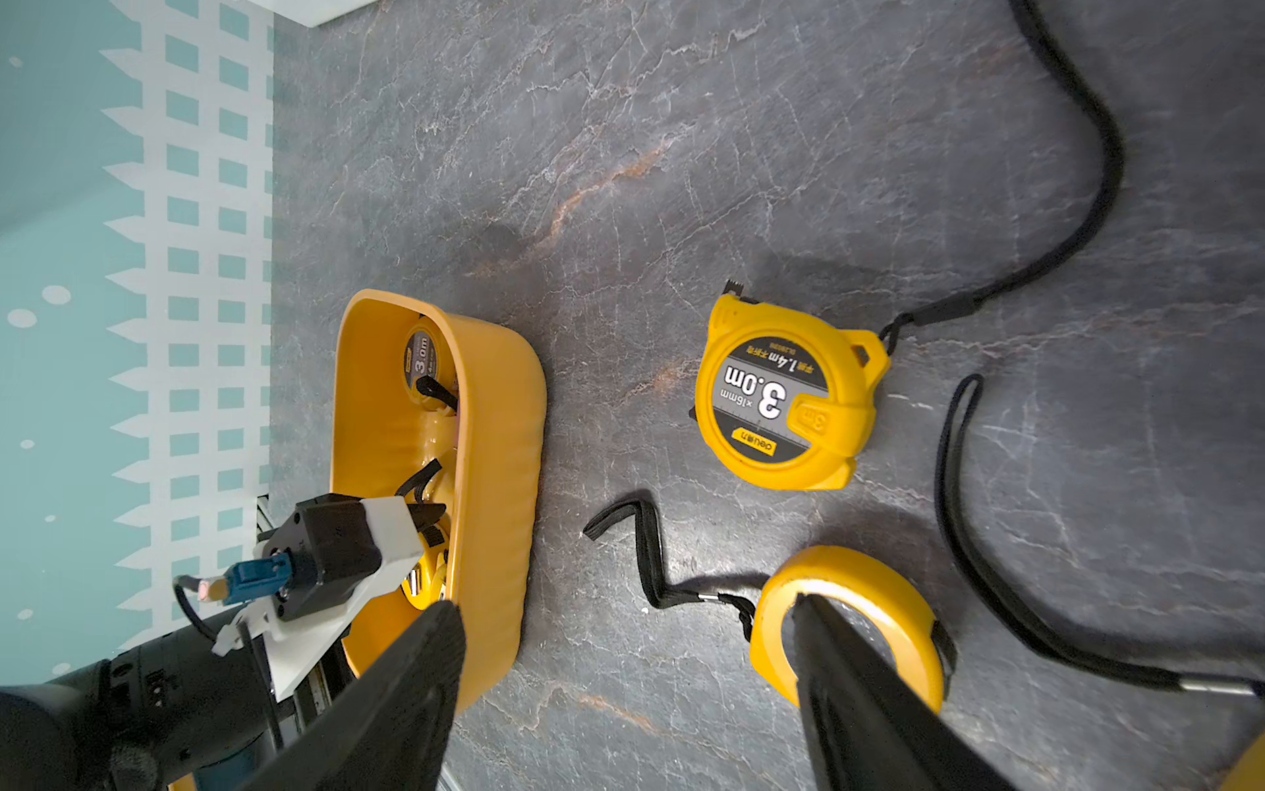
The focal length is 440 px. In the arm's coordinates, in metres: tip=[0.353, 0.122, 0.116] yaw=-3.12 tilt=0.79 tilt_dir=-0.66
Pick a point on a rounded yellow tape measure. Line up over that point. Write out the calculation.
Rounded yellow tape measure: at (837, 572)
Where the gripper would land: (791, 515)
Offset right in the image ≈ 0.024 m
Offset up in the image ≈ -0.008 m
Image right, in the arm's axes = (cos(yaw), sin(yaw)) = (cos(-3.12), sin(-3.12)) = (-1.000, -0.022)
Image up, in the arm's axes = (-sin(yaw), cos(yaw)) = (0.022, -1.000)
Move = offset right · image right + offset up · image up = 0.024 · (-1.000, -0.022) + (-0.008) · (0.022, -1.000) = (-0.024, 0.007) m
Target = tip + move = (0.353, 0.122) + (-0.024, 0.007) = (0.329, 0.129) m
Distance to move = √((-0.024)² + 0.007²) = 0.025 m
Already lined up (within 0.02 m)? 0.025 ≥ 0.02, so no
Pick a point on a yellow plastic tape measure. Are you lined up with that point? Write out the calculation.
Yellow plastic tape measure: at (788, 374)
Where the gripper would land: (791, 515)
Offset right in the image ≈ 0.010 m
Offset up in the image ≈ 0.054 m
Image right, in the arm's axes = (cos(yaw), sin(yaw)) = (cos(-3.12), sin(-3.12)) = (-1.000, -0.022)
Image up, in the arm's axes = (-sin(yaw), cos(yaw)) = (0.022, -1.000)
Move = offset right · image right + offset up · image up = 0.010 · (-1.000, -0.022) + 0.054 · (0.022, -1.000) = (-0.009, -0.054) m
Target = tip + move = (0.353, 0.122) + (-0.009, -0.054) = (0.344, 0.068) m
Distance to move = √((-0.009)² + (-0.054)²) = 0.055 m
Lined up (within 0.02 m)? 0.055 ≥ 0.02, so no
